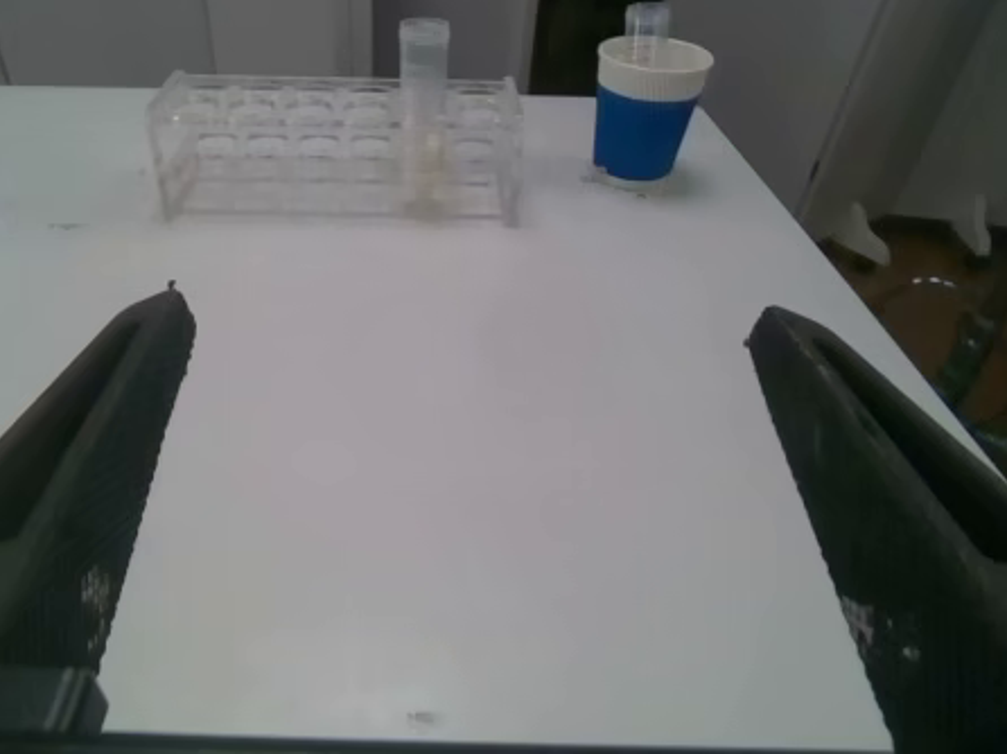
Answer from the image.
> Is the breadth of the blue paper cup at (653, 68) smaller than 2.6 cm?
No
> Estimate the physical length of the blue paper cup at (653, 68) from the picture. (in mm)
Around 102 mm
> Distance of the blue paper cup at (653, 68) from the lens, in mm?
Around 479 mm
